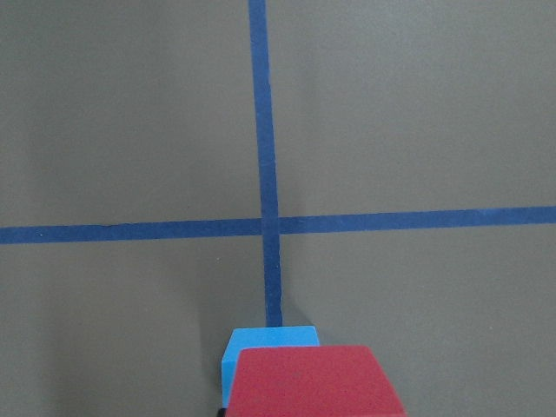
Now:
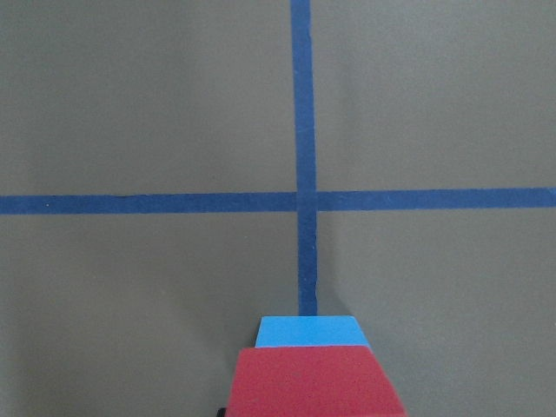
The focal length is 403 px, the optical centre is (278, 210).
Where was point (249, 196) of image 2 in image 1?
[220, 223]
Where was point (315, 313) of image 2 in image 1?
[281, 324]
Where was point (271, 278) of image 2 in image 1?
[241, 294]
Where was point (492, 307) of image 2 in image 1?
[434, 315]
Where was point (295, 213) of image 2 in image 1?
[261, 236]
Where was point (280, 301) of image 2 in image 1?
[249, 315]
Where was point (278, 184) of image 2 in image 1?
[245, 212]
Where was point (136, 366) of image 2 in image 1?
[123, 377]
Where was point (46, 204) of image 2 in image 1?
[40, 234]
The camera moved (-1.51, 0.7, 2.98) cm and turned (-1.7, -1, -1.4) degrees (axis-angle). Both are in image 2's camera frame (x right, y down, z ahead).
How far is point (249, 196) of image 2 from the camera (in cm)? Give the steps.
Match in image 1: (220, 223)
Lens distortion: small
Corrected for the turn = (220, 223) rotated by (1.7, 1, 1.4) degrees = (227, 210)
Parallax in x = 227 − 249 = -22 px
Pixels from centre = 227 − 278 = -51 px
Depth = (focal length × move right − pixels from centre × move ahead) / parallax = (403 × (-1.51) − (-51) × 2.98) / (-22) = (-608.53 − (-151.98)) / (-22) = -456.55 / (-22) = 20.8 cm
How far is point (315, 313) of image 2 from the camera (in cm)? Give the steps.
Match in image 1: (281, 324)
Lens distortion: small
Corrected for the turn = (281, 324) rotated by (1.7, 1, 1.4) degrees = (285, 311)
Parallax in x = 285 − 315 = -30 px
Pixels from centre = 285 − 278 = 7 px
Depth = (focal length × move right − pixels from centre × move ahead) / parallax = (403 × (-1.51) − 7 × 2.98) / (-30) = (-608.53 − 20.86) / (-30) = -629.39 / (-30) = 21.0 cm
